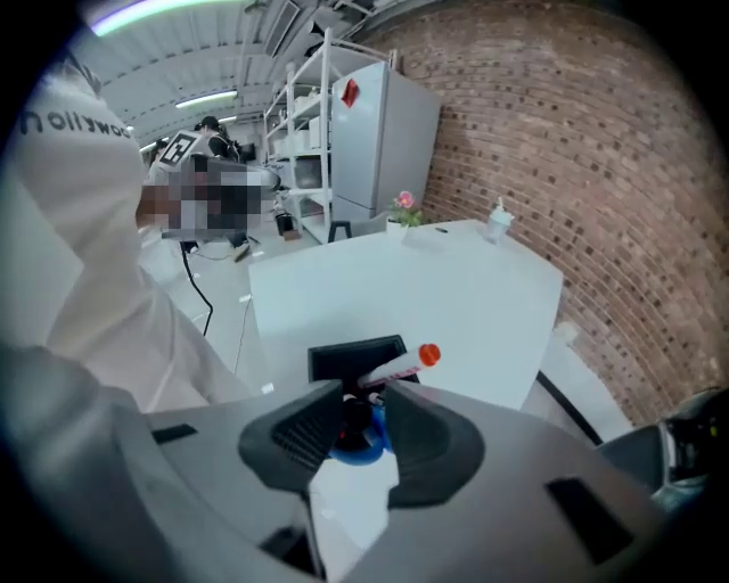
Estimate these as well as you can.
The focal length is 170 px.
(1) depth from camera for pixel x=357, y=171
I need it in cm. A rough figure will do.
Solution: 94 centimetres.
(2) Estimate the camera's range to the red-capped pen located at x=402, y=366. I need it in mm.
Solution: 122 millimetres.
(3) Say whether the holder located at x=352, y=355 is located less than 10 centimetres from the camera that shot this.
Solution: No.
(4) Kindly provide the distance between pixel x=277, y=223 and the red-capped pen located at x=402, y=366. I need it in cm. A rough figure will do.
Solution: 244 centimetres.
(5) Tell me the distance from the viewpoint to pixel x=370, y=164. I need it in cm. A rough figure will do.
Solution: 84 centimetres.
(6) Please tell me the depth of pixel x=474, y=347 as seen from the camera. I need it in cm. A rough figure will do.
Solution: 29 centimetres.
